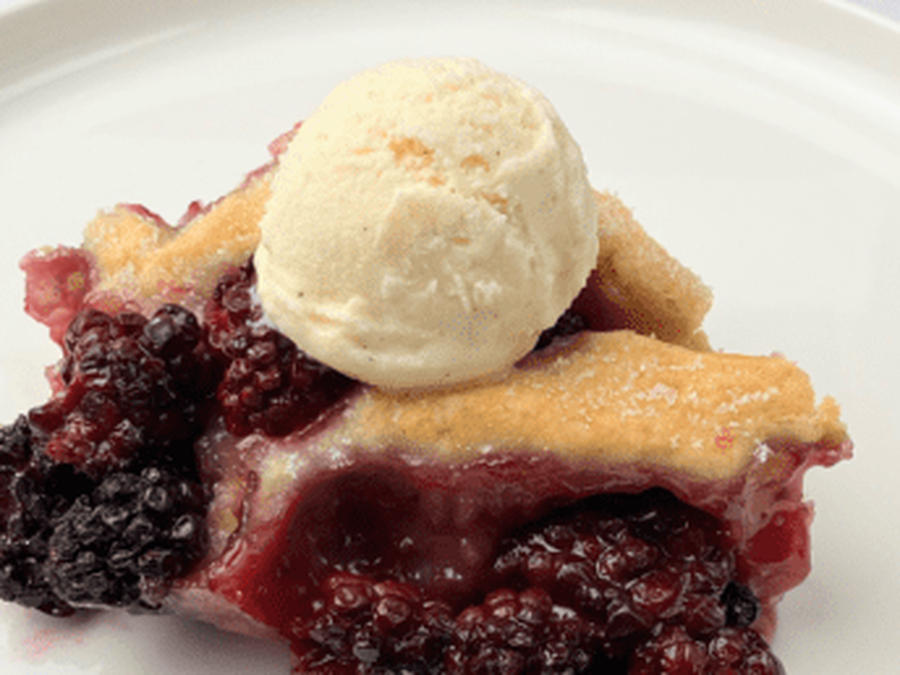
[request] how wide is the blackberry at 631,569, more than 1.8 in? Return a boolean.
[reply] false
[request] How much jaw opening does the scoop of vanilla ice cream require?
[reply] 1.9 in
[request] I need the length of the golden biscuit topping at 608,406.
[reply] 2.7 in
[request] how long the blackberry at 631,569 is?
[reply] 1.3 in
